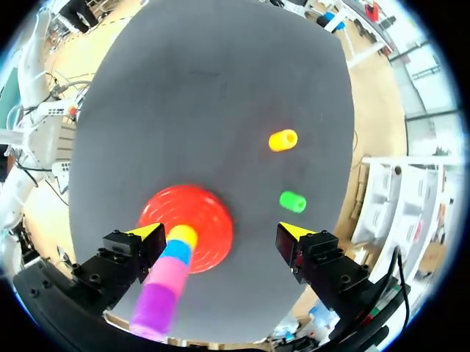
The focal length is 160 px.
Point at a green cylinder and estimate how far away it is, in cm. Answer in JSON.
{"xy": [293, 201], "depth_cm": 23.3}
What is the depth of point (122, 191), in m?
0.254
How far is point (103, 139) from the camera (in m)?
0.244
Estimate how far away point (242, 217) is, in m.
0.270
